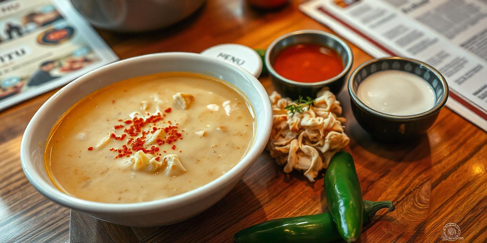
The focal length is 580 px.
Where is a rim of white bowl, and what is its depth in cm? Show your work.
Location: (155, 203)
Opposite edges: (24, 172), (272, 120)
Apparent size = sqrt((272 - 24)^2 + (172 - 120)^2) = 253 px
Physical size: about 15.6 cm
Distance from the camera = focal length * physical size / apparent size = 580 * 15.6 / 253 = 35.8 cm
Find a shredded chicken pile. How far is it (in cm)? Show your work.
Location: (306, 134)
Opposite edges: (284, 171), (333, 95)
Apparent size = sqrt((333 - 284)^2 + (171 - 95)^2) = 90 px
Physical size: about 6.6 cm
Distance from the camera = focal length * physical size / apparent size = 580 * 6.6 / 90 = 42.5 cm
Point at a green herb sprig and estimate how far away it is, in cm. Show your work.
Location: (300, 105)
Opposite edges: (285, 109), (314, 99)
Apparent size = sqrt((314 - 285)^2 + (109 - 99)^2) = 31 px
Physical size: about 2.3 cm
Distance from the camera = focal length * physical size / apparent size = 580 * 2.3 / 31 = 43.0 cm
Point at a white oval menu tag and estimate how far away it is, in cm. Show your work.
Location: (237, 56)
Opposite edges: (203, 50), (261, 64)
Apparent size = sqrt((261 - 203)^2 + (64 - 50)^2) = 60 px
Physical size: about 5.3 cm
Distance from the camera = focal length * physical size / apparent size = 580 * 5.3 / 60 = 51.2 cm
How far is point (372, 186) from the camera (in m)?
0.425
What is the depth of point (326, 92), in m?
0.448
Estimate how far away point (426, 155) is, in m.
0.442
